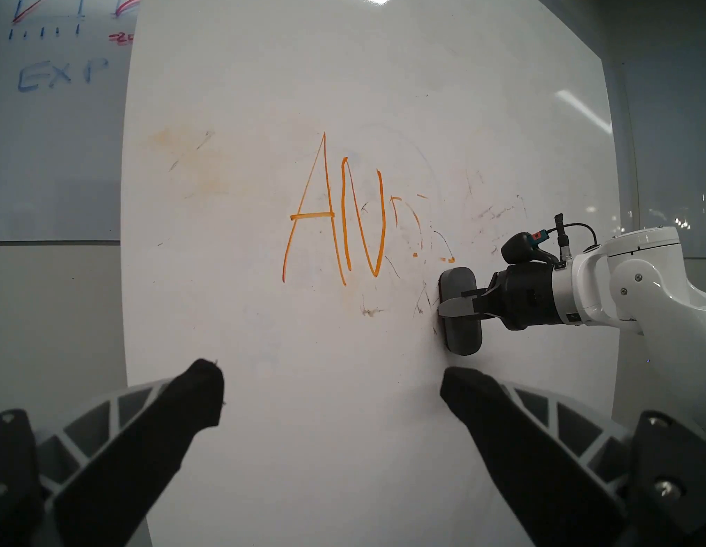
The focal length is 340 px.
Out of the whiteboard @ (325,446) and the dark grey eraser @ (463,335), the one further from the camera is the dark grey eraser.
The straight-line distance between the dark grey eraser @ (463,335) and the whiteboard @ (325,446) is 23.8cm.
The distance from the camera to the spot at pixel (302,12) is 36.7cm.
Of the pair the spot at pixel (268,110) and the spot at pixel (517,282), the one farther out is the spot at pixel (517,282).
The spot at pixel (534,182) appears at a camera distance of 64.2cm.
The spot at pixel (513,187) appears at a camera distance of 60.0cm.
The estimated distance from the spot at pixel (517,282) to the spot at pixel (406,155) is 21.6cm.
Relative to the camera, the spot at pixel (406,155) sits at a depth of 45.7cm.
